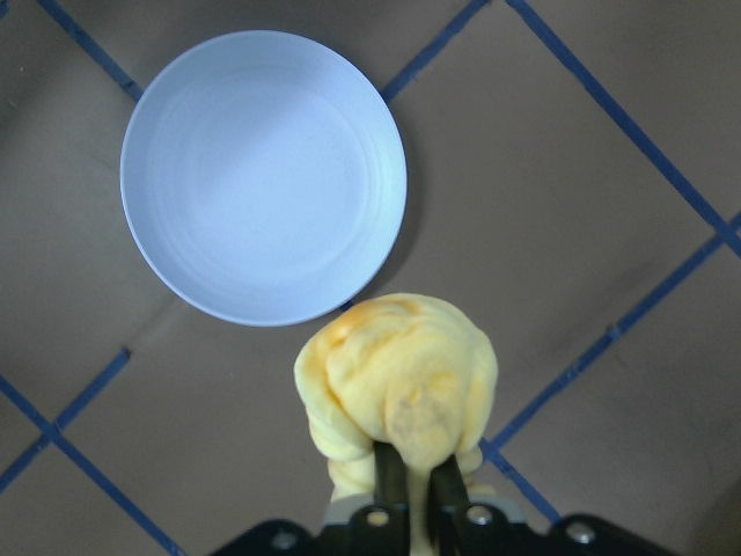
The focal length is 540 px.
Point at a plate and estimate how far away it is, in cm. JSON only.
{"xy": [263, 168], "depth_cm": 39.5}
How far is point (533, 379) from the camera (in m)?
0.410
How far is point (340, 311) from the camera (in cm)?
40.9
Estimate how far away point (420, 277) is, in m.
0.405
